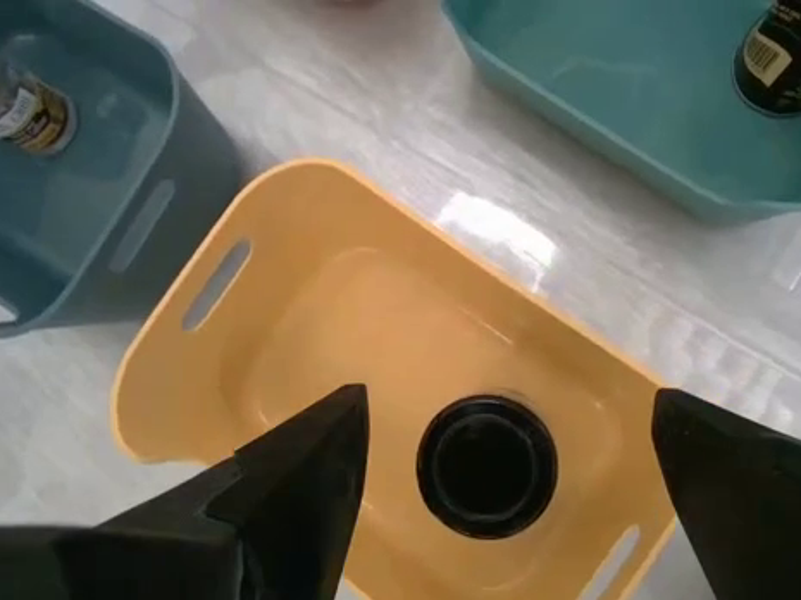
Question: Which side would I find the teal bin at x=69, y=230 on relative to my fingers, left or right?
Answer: Left

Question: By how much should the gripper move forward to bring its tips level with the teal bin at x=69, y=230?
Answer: 21.7 centimetres

